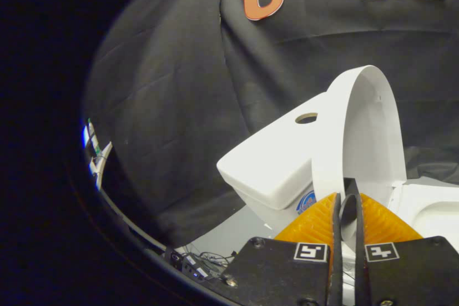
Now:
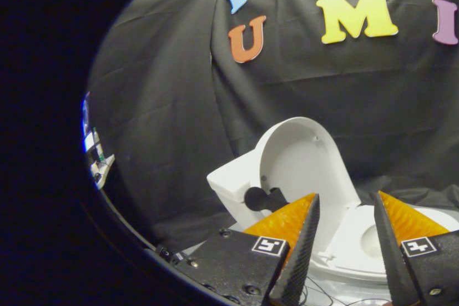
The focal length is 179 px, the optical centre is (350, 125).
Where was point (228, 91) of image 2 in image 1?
[241, 52]
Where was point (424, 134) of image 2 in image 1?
out of view
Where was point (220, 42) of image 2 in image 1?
[231, 2]
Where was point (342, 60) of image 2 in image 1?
[382, 16]
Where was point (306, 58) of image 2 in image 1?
[337, 12]
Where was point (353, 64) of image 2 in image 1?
[395, 22]
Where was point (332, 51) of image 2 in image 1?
[370, 6]
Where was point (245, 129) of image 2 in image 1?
[259, 93]
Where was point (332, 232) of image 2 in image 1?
hidden
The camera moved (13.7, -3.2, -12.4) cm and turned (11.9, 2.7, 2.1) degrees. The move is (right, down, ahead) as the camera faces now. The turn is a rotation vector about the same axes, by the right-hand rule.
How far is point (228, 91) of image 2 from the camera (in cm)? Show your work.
Same point in image 1: (241, 52)
Lens distortion: too large to triangulate
Estimated depth ≈ 110.5 cm
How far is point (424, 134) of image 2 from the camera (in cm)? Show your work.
Same point in image 1: out of view, so can't triangulate
Estimated depth ≈ 100.3 cm
